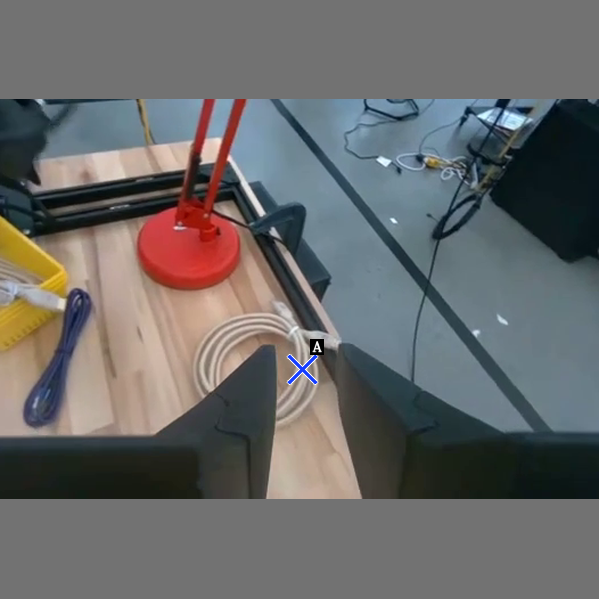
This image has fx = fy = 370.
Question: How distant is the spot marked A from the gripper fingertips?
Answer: Approximately 34.0 cm

